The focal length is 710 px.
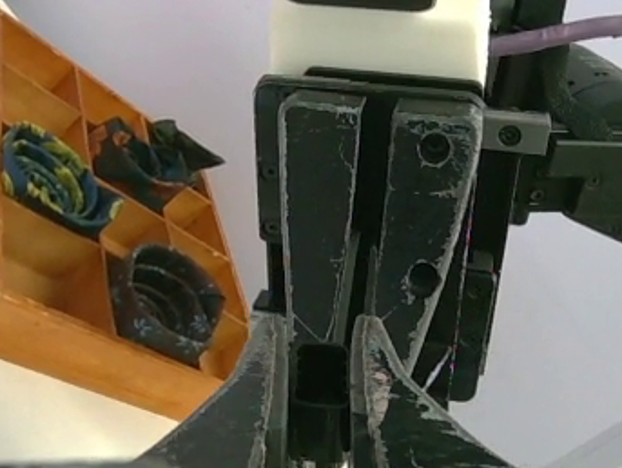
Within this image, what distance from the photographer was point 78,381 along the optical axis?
474mm

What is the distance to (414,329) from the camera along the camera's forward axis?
178 mm

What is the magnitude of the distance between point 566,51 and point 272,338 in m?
0.18

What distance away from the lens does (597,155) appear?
25.2 cm

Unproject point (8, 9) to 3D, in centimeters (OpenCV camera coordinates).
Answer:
(-32.3, -23.9, 76.3)

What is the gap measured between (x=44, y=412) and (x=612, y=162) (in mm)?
357

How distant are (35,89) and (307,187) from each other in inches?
19.38

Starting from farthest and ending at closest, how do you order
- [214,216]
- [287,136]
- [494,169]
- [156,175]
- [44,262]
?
1. [214,216]
2. [156,175]
3. [44,262]
4. [494,169]
5. [287,136]

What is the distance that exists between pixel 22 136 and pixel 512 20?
0.39 meters

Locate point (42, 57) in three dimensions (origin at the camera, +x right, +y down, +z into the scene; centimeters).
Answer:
(-24.8, -16.4, 66.2)

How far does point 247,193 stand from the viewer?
0.80m

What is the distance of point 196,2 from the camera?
2.596 feet

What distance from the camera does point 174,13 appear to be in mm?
798

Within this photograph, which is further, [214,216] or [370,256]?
[214,216]

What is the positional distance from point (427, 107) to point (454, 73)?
0.058 ft

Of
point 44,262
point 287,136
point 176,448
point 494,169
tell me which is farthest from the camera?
point 44,262

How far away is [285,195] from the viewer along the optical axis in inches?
7.17

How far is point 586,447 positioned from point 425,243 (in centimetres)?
35.5

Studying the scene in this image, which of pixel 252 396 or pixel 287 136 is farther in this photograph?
pixel 287 136

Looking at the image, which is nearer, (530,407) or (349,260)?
(349,260)

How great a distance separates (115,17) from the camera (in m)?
0.81

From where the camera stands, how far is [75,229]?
0.50 metres

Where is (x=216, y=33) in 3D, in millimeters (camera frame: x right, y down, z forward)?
(-104, -222, 790)
